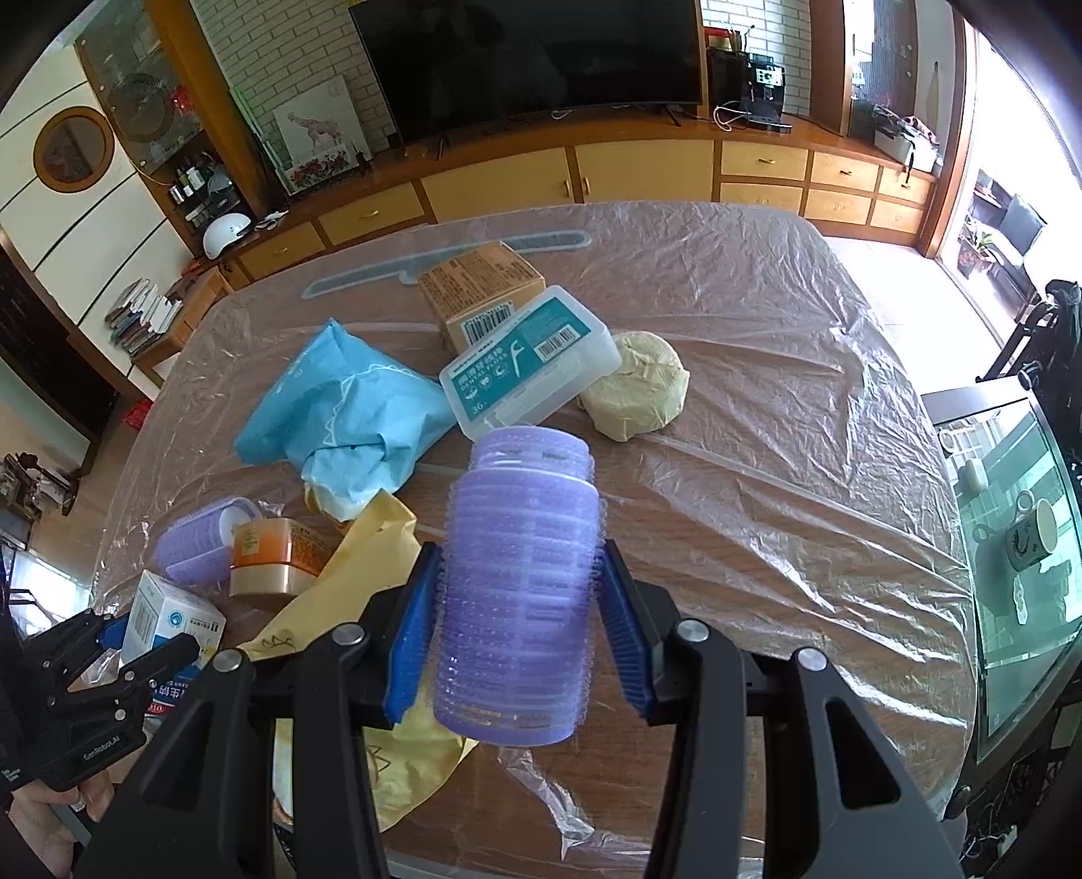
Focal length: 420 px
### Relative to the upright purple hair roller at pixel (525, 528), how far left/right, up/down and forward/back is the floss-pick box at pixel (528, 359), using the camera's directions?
0.1 inches right, 2.4 inches up, 3.5 inches forward

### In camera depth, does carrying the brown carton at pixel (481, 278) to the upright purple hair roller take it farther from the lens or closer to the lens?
closer

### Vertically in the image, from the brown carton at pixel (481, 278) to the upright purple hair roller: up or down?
down

